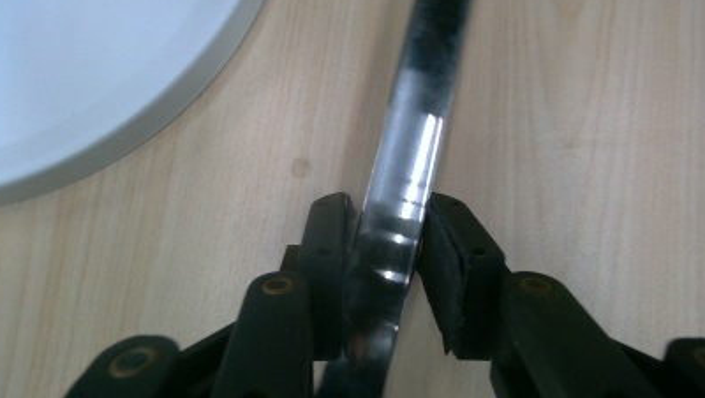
What's the range from the camera to the shiny rod near (416, 140)?

0.090 metres

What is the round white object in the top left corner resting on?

A light wood-grain surface

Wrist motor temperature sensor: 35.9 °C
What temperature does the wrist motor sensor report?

35.9 °C

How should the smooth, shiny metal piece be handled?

Grip it firmly so it doesn't slip

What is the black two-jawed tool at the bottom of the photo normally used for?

It is used for grasping and holding objects.

